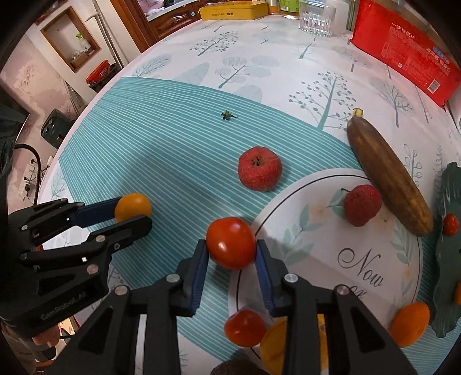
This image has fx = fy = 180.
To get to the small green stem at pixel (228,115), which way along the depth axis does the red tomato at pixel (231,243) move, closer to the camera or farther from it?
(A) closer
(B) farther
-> (B) farther
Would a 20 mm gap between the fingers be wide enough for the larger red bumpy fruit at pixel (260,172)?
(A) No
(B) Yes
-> (A) No
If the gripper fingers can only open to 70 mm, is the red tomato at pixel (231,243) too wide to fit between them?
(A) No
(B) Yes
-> (A) No
